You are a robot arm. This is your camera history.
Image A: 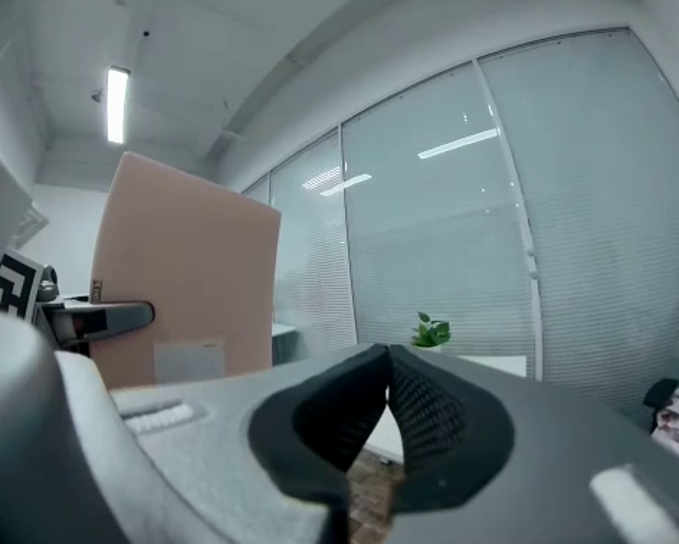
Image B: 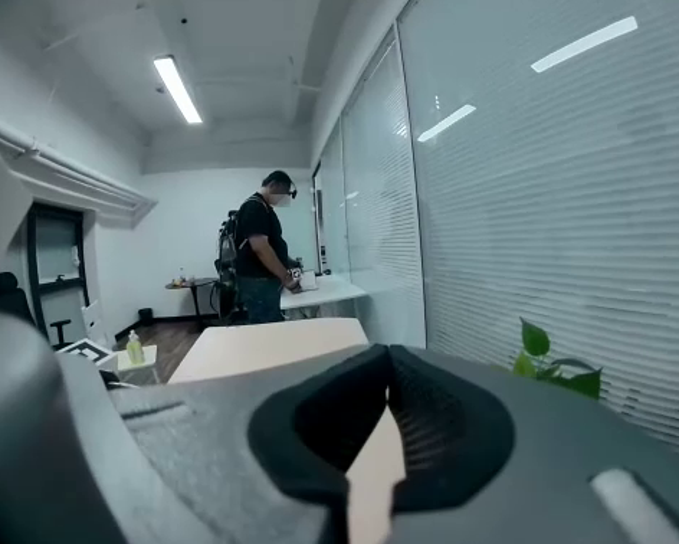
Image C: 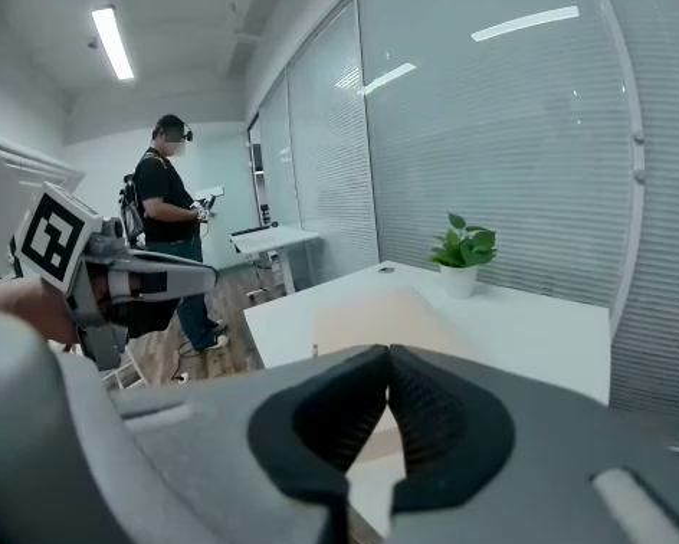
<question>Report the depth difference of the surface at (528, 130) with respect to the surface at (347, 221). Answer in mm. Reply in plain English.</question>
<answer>Roughly -991 millimeters.</answer>
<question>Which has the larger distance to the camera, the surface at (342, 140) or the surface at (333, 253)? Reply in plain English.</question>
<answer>The surface at (333, 253) is further.</answer>
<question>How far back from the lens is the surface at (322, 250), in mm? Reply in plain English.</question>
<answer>Maybe 1840 millimeters.</answer>
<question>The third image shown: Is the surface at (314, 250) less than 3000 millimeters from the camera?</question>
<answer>yes</answer>
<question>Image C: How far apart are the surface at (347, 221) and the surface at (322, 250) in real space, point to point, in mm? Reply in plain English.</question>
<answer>Roughly 508 millimeters.</answer>
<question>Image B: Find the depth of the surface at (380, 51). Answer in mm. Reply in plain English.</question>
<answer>Roughly 944 millimeters from the viewpoint.</answer>
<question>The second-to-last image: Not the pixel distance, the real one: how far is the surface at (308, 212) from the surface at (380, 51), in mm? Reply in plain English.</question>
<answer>I get 3085 millimeters.</answer>
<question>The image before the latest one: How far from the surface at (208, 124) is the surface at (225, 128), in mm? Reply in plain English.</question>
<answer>Best guess: 363 millimeters.</answer>
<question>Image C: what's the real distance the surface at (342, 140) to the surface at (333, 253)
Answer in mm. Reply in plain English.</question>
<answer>approx 839 millimeters</answer>
